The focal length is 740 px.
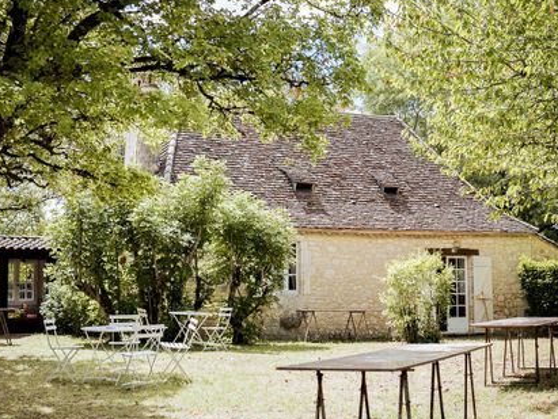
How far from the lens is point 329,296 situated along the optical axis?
1952 cm

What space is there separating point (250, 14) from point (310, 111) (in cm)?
158

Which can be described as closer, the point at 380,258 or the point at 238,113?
the point at 238,113

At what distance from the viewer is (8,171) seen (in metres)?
9.74

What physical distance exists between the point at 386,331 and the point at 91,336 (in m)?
7.50

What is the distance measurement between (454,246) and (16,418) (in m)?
14.5

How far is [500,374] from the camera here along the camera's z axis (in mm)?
11352

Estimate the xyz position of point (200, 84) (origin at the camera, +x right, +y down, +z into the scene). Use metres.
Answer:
(-0.78, -1.24, 7.45)

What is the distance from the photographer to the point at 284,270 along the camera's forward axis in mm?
17710

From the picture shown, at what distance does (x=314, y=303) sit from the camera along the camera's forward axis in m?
19.4

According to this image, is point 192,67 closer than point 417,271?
Yes

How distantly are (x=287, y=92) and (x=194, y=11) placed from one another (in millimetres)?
1749

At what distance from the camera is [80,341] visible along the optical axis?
17.2 metres

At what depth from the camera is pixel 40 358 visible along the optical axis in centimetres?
1427

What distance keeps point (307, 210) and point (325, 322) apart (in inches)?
117

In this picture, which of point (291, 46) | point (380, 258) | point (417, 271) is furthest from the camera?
point (380, 258)

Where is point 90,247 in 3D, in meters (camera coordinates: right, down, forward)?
(-4.21, 0.85, 16.94)

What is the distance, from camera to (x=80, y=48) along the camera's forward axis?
6.13 m

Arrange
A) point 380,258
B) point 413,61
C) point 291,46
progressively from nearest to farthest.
point 291,46
point 413,61
point 380,258

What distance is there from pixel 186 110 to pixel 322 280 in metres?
13.2

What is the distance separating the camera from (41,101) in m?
5.52

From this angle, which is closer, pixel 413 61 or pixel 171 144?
pixel 413 61

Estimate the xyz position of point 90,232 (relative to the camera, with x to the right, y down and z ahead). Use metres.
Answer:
(-4.24, 0.52, 17.09)
